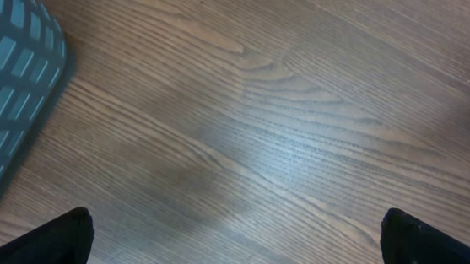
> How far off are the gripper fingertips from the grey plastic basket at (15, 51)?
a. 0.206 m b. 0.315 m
a.
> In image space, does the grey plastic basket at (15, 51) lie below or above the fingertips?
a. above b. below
a.
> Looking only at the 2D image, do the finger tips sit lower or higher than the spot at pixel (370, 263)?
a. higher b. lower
a.
